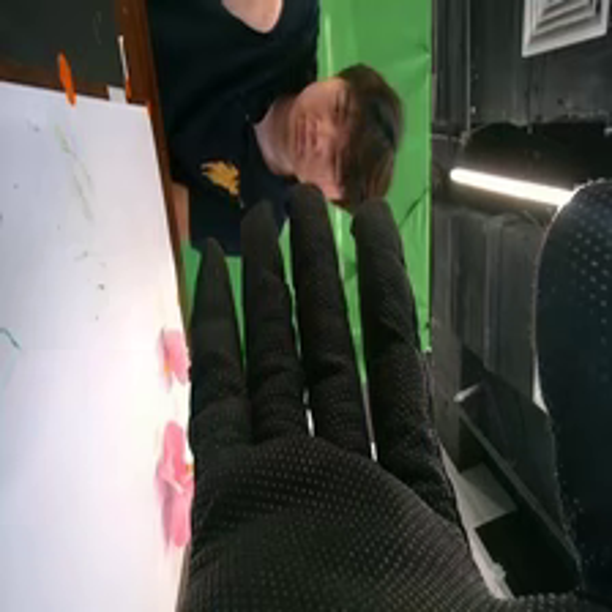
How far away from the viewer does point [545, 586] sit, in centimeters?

238.0 cm

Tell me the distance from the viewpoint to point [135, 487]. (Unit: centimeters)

26.3 cm

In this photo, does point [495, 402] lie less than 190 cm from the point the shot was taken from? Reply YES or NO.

NO

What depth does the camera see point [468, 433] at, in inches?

116.1 in

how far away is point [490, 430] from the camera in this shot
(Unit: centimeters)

275.5 cm

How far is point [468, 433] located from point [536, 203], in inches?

56.7 in

